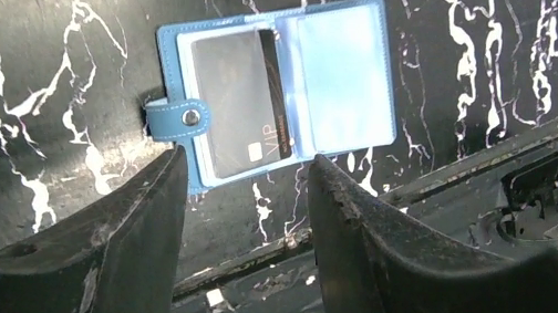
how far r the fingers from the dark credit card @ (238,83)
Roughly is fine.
15 centimetres away.

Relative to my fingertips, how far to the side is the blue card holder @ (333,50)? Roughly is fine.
It comes to 6 centimetres to the right.

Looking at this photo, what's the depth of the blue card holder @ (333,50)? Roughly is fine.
It's 31 centimetres away.

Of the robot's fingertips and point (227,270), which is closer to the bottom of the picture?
Point (227,270) is closer to the bottom edge than the robot's fingertips.

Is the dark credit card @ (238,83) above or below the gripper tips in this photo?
In the photo, the dark credit card @ (238,83) is above the gripper tips.

